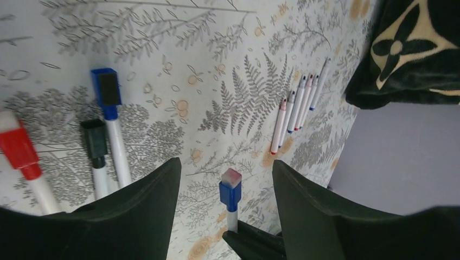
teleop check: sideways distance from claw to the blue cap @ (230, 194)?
Right by 0.2 centimetres
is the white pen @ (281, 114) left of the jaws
No
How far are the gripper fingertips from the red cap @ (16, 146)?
11.7 centimetres
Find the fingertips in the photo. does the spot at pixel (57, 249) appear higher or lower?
Lower
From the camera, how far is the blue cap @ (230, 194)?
16.6 centimetres
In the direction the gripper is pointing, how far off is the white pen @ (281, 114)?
14.6 centimetres
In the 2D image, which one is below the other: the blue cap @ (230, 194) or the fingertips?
The blue cap @ (230, 194)
